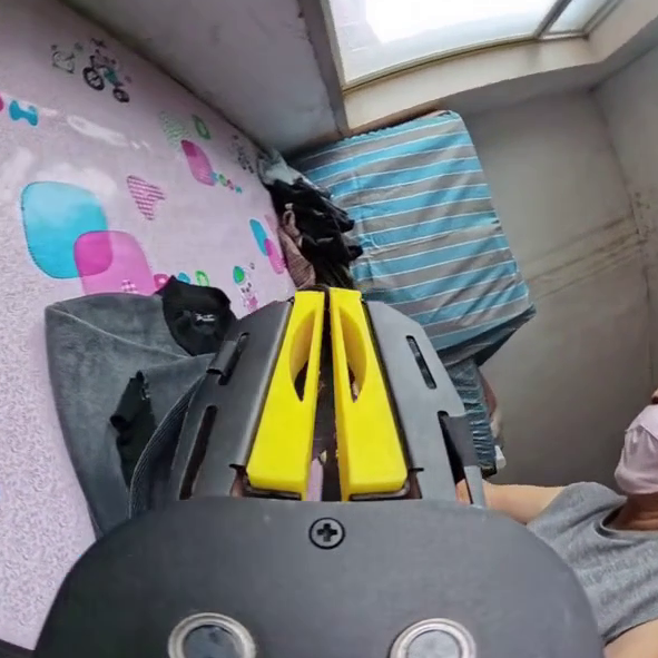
camera to point (370, 411) longer than camera to point (459, 510)? Yep
depth check: point (474, 291) vs point (175, 104), which is farther point (474, 291)
Which would the camera see as farther away: point (215, 79) or point (485, 331)? Point (485, 331) lies farther out.
How far is point (215, 79) away from point (175, 104)? About 19.5 cm, straight-line.
please estimate depth for point (355, 218) I'd estimate 136.3 cm.
